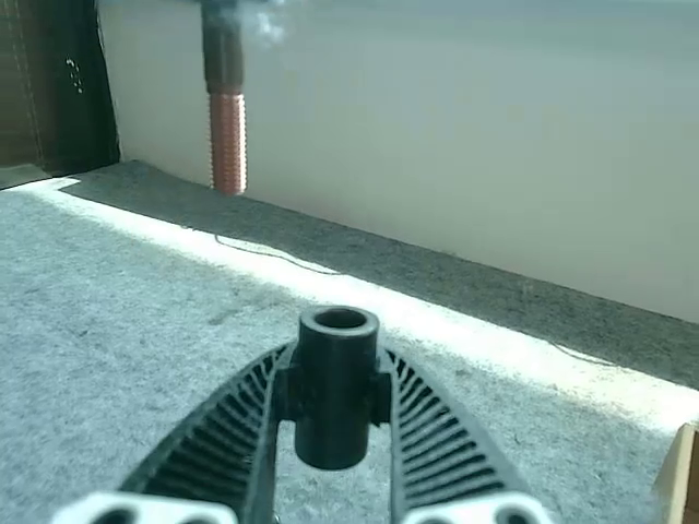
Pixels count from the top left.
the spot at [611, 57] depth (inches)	15.2
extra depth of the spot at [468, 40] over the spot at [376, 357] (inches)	12.6
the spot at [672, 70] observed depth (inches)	14.5
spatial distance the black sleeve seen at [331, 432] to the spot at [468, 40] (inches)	16.2
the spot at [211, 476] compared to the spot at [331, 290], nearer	spot at [211, 476]
